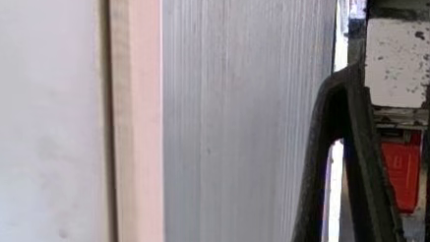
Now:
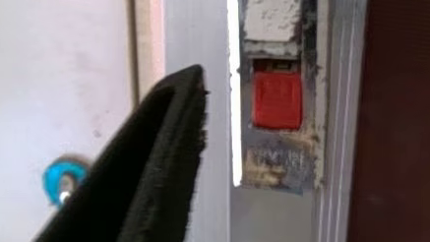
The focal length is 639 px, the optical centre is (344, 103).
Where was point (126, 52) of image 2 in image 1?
[101, 137]
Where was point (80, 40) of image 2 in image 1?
[45, 121]
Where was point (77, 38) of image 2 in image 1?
[41, 118]
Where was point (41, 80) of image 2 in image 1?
out of view
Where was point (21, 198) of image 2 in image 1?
out of view
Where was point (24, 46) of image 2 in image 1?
out of view
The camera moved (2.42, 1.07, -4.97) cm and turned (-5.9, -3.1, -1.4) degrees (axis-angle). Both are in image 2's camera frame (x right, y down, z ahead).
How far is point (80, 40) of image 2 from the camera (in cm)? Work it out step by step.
Match in image 1: (45, 121)
Lens distortion: small
Corrected for the turn = (45, 121) rotated by (5.9, 3.1, 1.4) degrees = (86, 49)
Disparity in y = 49 - 40 = 9 px, too small to triangulate
Estimated depth ≈ 46.9 cm
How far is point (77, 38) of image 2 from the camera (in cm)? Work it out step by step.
Match in image 1: (41, 118)
Lens distortion: small
Corrected for the turn = (41, 118) rotated by (5.9, 3.1, 1.4) degrees = (82, 46)
Disparity in y = 46 - 38 = 8 px, too small to triangulate
Estimated depth ≈ 46.9 cm
